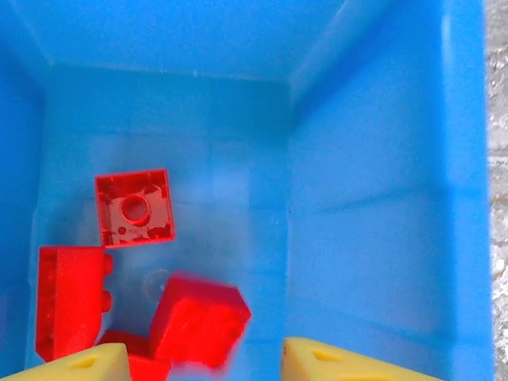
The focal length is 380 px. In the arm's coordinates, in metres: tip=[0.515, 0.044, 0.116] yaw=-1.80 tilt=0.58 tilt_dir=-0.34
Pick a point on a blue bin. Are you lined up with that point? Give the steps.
Blue bin: pixel (309, 112)
Going straight down, the gripper lands at: (194, 329)
Gap right in the picture ≈ 0.055 m
Gap up in the picture ≈ 0.093 m
Picture right, in the arm's axes = (cos(yaw), sin(yaw)) = (cos(-1.80), sin(-1.80)) = (-0.227, -0.974)
Picture up, in the arm's axes = (-sin(yaw), cos(yaw)) = (0.974, -0.227)
Move = gap right × picture right + gap up × picture up = 0.055 × (-0.227, -0.974) + 0.093 × (0.974, -0.227) = (0.078, -0.075) m
New position = tip + move = (0.515, 0.044) + (0.078, -0.075) = (0.593, -0.031) m
Distance to move = √(0.078² + (-0.075)²) = 0.108 m
Lined up (within 0.02 m)? 0.108 ≥ 0.02, so no
